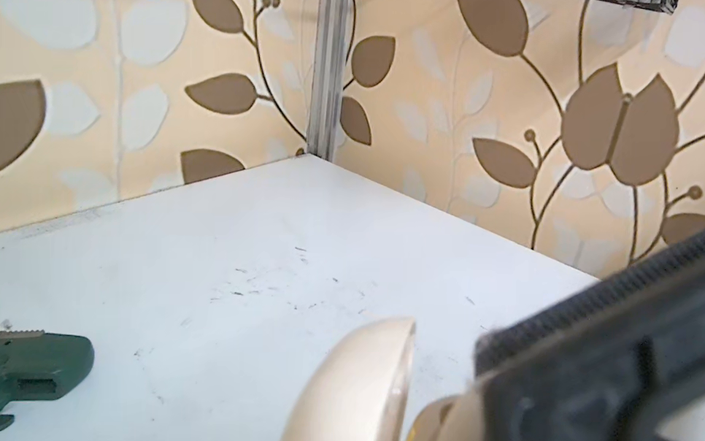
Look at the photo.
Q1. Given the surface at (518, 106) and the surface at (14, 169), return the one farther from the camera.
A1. It's the surface at (518, 106).

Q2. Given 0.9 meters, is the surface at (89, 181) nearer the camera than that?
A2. Yes

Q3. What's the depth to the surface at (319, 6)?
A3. About 0.794 meters.

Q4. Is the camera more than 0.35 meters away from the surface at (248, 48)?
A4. Yes

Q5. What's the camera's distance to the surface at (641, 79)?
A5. 0.548 meters, roughly.

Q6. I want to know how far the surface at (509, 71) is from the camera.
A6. Roughly 0.658 meters.

